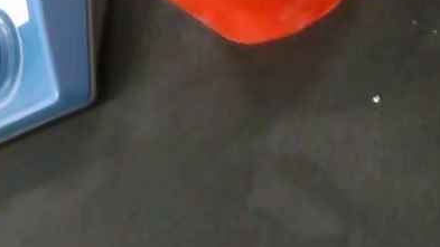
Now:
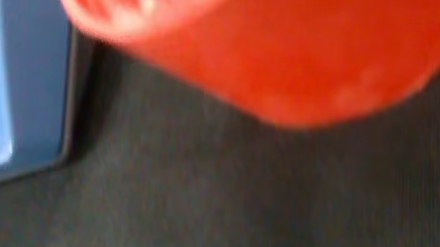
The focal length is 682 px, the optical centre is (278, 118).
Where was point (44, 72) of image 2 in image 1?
[73, 40]
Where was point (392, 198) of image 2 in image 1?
[310, 91]
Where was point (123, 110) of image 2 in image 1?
[131, 64]
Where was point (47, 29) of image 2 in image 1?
[72, 10]
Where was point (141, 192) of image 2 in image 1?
[151, 116]
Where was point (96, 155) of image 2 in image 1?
[115, 97]
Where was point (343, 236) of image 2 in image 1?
[283, 118]
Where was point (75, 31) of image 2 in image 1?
[90, 11]
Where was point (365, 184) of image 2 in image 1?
[294, 86]
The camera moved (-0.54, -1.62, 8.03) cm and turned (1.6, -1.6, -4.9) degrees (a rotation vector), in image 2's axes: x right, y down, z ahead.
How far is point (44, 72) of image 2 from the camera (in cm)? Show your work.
Same point in image 1: (73, 40)
Lens distortion: small
Without the rotation = (73, 40) rotated by (-1.6, 1.6, 4.9) degrees = (101, 44)
Disparity in x = 101 - 44 = 57 px
Pixels from centre = 101 - 278 = -177 px
Depth = (focal length * move right - pixels from centre * move ahead) / disparity = (682 * (-0.54) - (-177) * 8.03) / 57 = (-368.28 - (-1421.31)) / 57 = 1053.03 / 57 = 18.5 cm
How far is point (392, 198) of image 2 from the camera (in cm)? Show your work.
Same point in image 1: (310, 91)
Lens distortion: small
Without the rotation = (310, 91) rotated by (-1.6, 1.6, 4.9) degrees = (330, 114)
Disparity in y = 114 - 198 = -84 px
Pixels from centre = 114 - 118 = -4 px
Depth = (focal length * move down - pixels from centre * move ahead) / disparity = (682 * (-1.62) - (-4) * 8.03) / (-84) = (-1104.84 - (-32.12)) / (-84) = -1072.72 / (-84) = 12.8 cm
